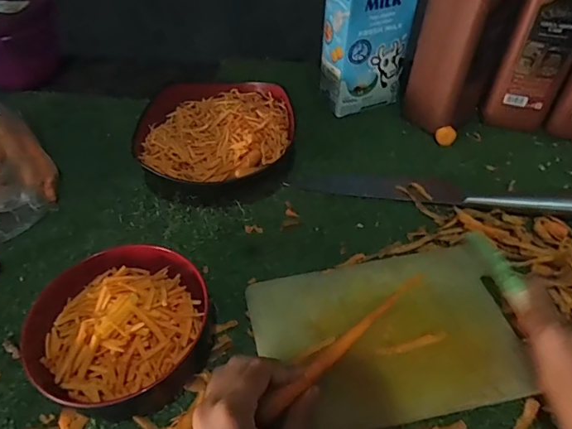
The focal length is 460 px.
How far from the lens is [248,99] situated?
0.566m

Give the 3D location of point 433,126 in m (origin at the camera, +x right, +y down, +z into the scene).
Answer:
(0.185, -0.112, 0.602)

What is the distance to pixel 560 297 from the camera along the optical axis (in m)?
0.446

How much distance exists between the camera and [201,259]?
46.9cm

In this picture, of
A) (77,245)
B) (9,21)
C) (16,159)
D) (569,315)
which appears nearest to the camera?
(569,315)

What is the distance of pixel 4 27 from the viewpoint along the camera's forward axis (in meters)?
0.618

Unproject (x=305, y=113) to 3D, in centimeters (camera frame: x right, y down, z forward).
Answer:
(2.5, -13.8, 63.6)

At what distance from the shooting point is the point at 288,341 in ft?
1.320

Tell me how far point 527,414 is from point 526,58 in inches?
15.55

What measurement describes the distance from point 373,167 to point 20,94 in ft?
1.744

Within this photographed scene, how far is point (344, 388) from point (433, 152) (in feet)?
1.094

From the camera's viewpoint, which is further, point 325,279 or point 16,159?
point 16,159

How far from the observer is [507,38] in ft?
1.823

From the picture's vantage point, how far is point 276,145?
0.519 m

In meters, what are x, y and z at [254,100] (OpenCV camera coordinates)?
(-0.039, -0.139, 0.565)

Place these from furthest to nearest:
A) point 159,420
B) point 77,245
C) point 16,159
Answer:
point 16,159 → point 77,245 → point 159,420

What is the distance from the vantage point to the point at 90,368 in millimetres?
347

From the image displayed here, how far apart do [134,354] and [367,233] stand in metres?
0.263

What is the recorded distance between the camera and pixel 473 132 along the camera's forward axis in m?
0.613

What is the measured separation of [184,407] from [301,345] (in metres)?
0.110

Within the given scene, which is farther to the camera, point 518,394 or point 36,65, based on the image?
point 36,65

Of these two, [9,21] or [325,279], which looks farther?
[9,21]

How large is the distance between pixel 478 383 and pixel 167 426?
9.74 inches
